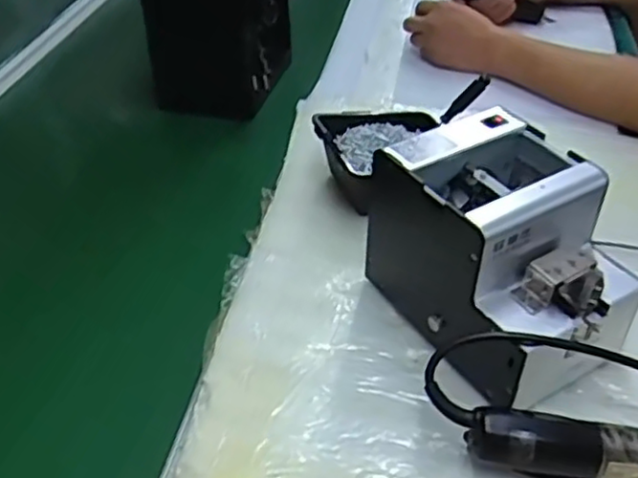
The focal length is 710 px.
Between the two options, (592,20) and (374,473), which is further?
(592,20)

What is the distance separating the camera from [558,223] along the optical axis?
1.655 feet

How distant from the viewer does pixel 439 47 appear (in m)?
0.949

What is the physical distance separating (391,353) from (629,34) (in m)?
0.827

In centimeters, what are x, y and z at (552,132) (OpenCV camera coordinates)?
(27.8, -12.7, 84.7)

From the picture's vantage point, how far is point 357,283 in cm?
63.5

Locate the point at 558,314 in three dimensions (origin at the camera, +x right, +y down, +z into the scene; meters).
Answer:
(0.167, 0.053, 0.497)

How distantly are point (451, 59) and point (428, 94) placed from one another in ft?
0.324

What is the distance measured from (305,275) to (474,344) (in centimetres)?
20.5

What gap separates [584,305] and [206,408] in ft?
0.940

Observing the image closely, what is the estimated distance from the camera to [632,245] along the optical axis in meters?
0.658

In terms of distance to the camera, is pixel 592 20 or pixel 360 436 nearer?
pixel 360 436

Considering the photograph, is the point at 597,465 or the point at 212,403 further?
the point at 212,403

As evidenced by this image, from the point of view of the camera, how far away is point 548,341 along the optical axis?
0.475 metres

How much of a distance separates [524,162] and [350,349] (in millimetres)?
207

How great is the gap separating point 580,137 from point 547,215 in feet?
1.218

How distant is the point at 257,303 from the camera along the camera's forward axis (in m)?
0.610

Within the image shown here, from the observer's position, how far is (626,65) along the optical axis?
81.3 centimetres

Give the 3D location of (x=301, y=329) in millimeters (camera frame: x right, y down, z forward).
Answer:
(-14, 76, 597)

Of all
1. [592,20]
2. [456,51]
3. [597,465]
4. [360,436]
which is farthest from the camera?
[592,20]

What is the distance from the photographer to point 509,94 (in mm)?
901

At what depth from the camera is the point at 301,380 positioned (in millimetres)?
552

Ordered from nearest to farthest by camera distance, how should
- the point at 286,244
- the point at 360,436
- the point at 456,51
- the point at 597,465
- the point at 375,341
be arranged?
1. the point at 597,465
2. the point at 360,436
3. the point at 375,341
4. the point at 286,244
5. the point at 456,51
